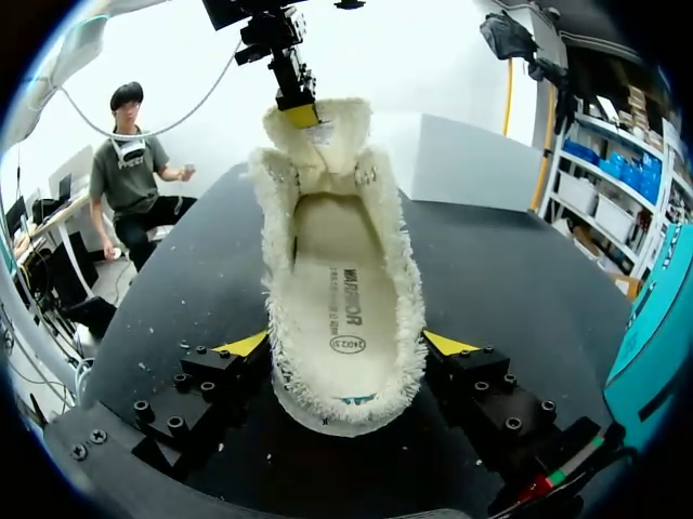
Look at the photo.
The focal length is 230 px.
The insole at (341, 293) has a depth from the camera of 13.5 centimeters.
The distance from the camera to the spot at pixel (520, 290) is 17.6 centimeters.
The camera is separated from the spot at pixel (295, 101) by 13.7 centimeters.
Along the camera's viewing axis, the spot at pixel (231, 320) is 13.9 centimeters out.
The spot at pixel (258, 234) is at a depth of 23.8 centimeters.
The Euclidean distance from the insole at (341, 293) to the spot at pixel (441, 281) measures 9.9 centimeters.
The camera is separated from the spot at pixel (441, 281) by 18.7 centimeters.
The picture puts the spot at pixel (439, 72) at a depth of 119.6 centimeters.
